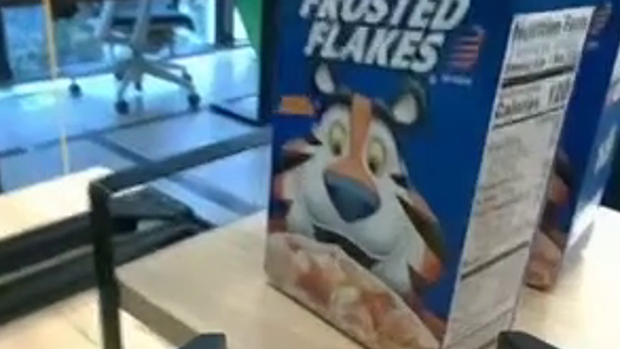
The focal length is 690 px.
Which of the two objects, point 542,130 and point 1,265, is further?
point 1,265

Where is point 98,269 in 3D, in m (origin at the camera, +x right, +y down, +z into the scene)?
(-0.073, 0.033, 0.233)

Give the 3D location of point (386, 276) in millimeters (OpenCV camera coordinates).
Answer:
(21, 28, 189)

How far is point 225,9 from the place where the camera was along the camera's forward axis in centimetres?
382.1

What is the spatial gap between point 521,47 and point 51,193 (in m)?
0.544

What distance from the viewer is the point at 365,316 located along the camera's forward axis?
0.198m

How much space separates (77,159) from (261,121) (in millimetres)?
872

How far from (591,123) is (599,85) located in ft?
0.039

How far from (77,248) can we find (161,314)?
0.325m

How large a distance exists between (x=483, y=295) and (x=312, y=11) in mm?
91

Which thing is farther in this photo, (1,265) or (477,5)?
(1,265)

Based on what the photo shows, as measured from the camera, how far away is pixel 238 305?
0.719 feet

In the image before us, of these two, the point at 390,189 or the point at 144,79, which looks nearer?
the point at 390,189

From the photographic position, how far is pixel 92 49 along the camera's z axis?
3552 millimetres

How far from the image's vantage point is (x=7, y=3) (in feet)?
6.510

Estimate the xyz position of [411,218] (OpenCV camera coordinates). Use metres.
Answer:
(0.026, 0.012, 0.177)

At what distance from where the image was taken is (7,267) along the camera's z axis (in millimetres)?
478

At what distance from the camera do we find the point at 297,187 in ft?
0.683

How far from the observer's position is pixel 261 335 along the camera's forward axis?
0.206 m

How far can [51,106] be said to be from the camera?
328.9 cm

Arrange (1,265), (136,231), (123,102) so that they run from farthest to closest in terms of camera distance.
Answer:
(123,102)
(136,231)
(1,265)

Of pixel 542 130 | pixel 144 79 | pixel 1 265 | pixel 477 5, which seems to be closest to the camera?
pixel 477 5

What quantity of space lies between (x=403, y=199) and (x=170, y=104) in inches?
131.33
